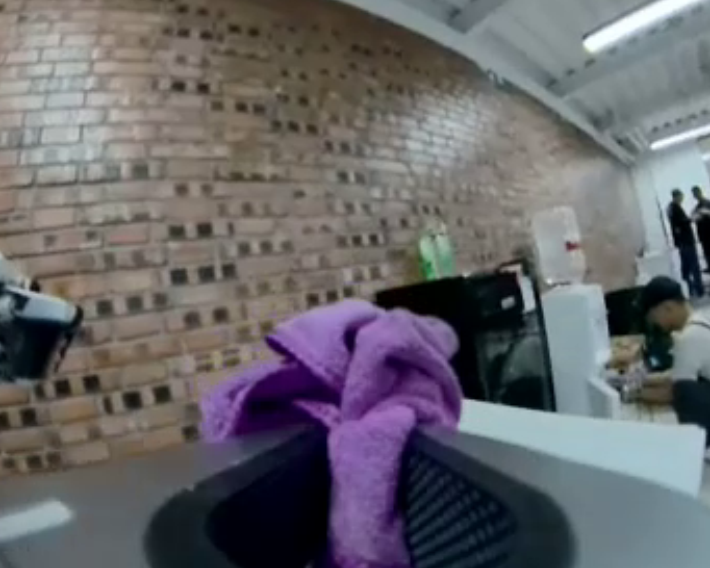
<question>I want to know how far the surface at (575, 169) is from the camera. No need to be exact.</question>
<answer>~2476 millimetres</answer>
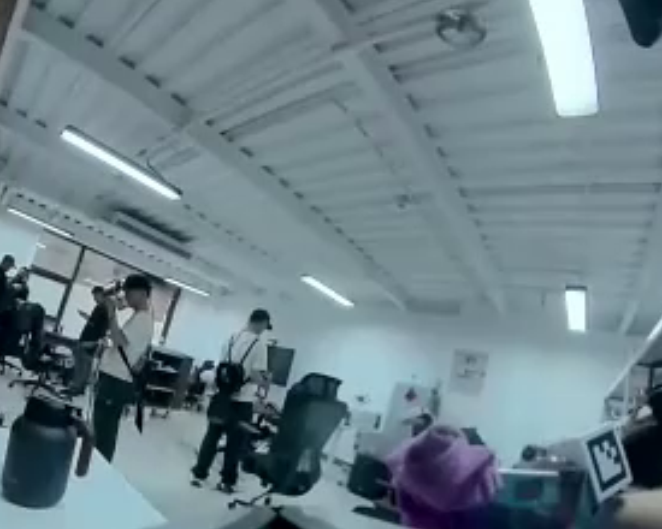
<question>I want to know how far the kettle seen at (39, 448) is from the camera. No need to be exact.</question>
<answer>~472 millimetres</answer>
